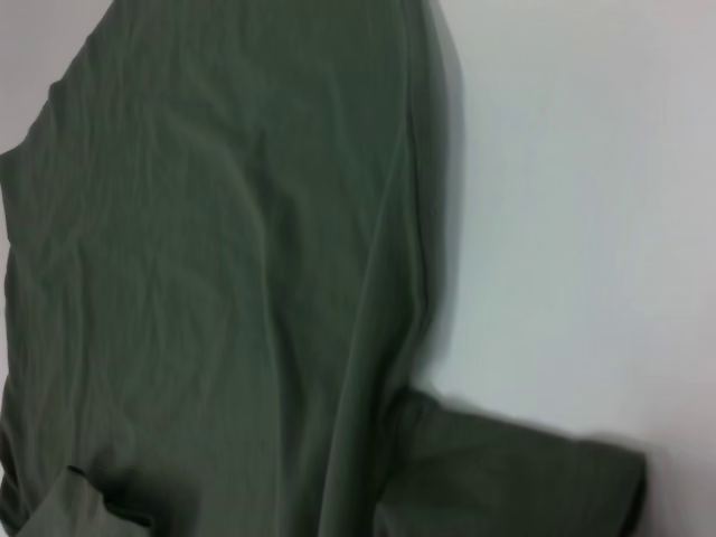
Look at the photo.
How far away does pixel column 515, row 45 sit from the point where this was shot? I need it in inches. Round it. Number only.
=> 10
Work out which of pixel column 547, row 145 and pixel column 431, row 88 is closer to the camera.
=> pixel column 547, row 145
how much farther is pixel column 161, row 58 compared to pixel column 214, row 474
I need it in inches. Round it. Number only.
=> 5
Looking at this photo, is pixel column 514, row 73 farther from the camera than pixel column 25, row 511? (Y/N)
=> N
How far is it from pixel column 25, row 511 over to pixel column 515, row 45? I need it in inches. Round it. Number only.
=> 20
